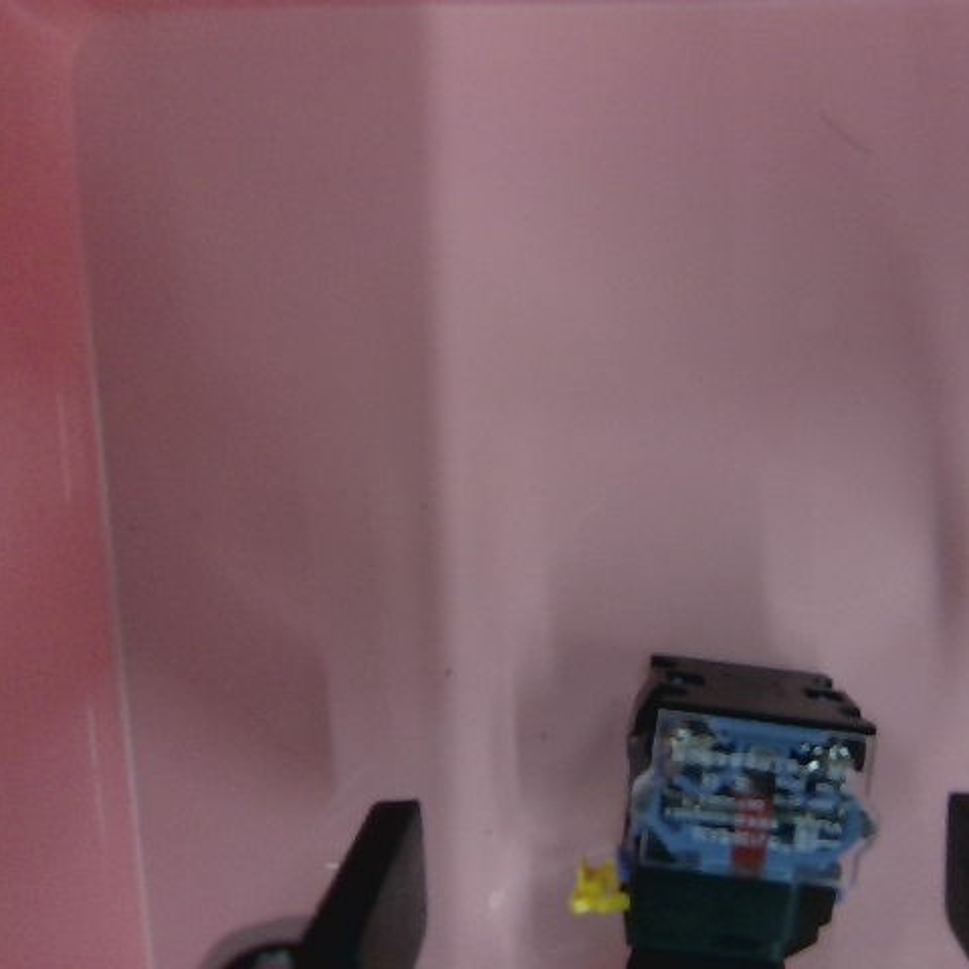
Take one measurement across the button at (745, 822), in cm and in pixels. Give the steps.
Actual size ≈ 3.7 cm
Edges: (625, 809), (870, 836)
Size in the image = sqrt((870 - 625)^2 + (836 - 809)^2) = 246 px
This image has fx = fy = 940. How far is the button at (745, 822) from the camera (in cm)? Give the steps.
Depth = focal length * actual size / size in the image = 940 * 3.7 / 246 = 14.1 cm
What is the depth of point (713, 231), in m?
0.156
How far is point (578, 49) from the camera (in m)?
0.153
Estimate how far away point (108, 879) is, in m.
0.170
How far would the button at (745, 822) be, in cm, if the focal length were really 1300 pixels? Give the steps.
Depth = focal length * actual size / size in the image = 1300 * 3.7 / 246 = 19.6 cm
